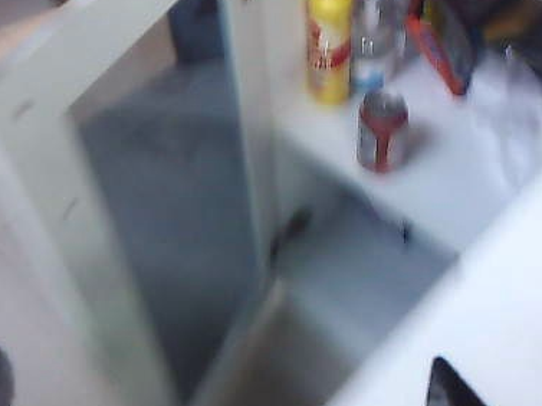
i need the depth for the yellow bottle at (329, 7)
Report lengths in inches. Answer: Roughly 34.4 inches from the viewpoint.
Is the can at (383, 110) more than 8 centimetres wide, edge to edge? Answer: No
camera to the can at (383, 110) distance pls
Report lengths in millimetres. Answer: Close to 847 millimetres.
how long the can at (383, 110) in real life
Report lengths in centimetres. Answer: I'd say 11.4 centimetres.
